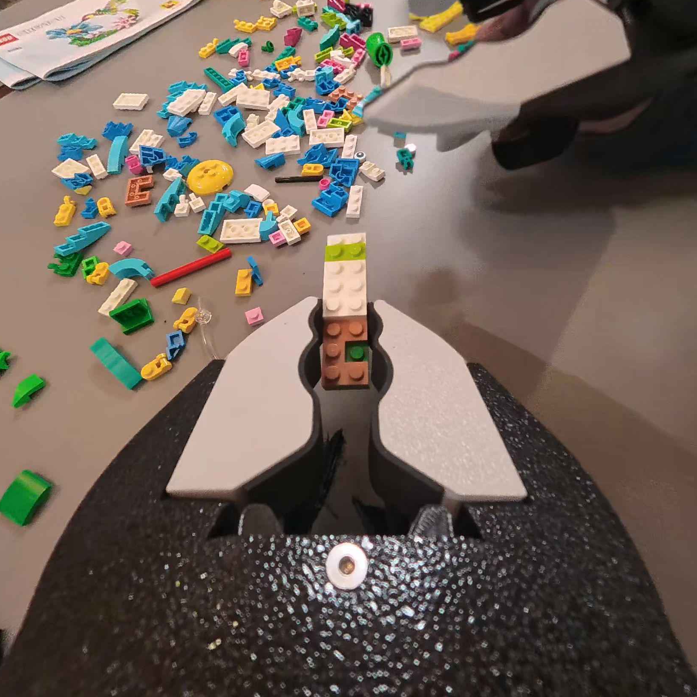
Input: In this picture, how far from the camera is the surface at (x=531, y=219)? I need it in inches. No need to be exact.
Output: approximately 8 inches
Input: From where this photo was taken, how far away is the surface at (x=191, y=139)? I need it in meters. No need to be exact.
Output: approximately 0.24 meters
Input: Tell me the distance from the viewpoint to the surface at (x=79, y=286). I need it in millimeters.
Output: approximately 198 millimeters
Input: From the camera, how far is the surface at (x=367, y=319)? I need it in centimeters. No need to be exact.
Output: approximately 12 centimeters
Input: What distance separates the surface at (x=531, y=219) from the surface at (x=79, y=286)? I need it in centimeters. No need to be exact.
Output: approximately 27 centimeters
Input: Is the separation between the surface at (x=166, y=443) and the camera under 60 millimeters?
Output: no
